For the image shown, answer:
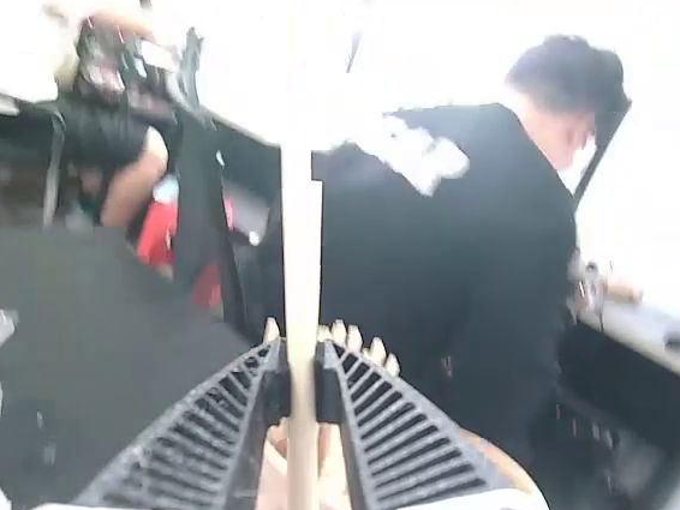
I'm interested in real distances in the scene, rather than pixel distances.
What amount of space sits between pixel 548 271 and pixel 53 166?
1.278 m

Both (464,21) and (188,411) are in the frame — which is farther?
(464,21)

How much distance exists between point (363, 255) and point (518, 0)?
1238mm

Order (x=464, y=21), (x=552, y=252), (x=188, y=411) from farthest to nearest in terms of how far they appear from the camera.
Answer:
(x=464, y=21)
(x=552, y=252)
(x=188, y=411)

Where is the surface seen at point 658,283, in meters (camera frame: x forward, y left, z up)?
(1.472, -0.855, -0.077)

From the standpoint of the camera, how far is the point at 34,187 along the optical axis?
1481 millimetres

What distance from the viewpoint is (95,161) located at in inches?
56.72

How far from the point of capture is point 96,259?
0.633 m

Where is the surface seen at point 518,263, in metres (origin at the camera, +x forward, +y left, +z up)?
(0.598, -0.195, -0.009)

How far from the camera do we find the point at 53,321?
1.668 ft

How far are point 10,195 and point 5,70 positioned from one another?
397 mm

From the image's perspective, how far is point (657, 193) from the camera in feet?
4.779

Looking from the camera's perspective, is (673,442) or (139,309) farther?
(673,442)

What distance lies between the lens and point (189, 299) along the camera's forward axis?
2.050ft

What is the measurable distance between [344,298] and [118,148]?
1.012 m

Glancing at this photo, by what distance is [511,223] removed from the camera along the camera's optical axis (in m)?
0.602

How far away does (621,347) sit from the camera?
4.668ft

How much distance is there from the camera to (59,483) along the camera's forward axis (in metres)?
0.359

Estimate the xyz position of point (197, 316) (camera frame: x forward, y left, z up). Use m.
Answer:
(0.601, 0.157, -0.068)

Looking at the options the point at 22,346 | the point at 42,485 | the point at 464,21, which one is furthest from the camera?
the point at 464,21

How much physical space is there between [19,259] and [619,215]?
1.459 meters

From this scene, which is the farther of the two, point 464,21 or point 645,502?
point 464,21

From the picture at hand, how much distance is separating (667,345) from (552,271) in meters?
0.918
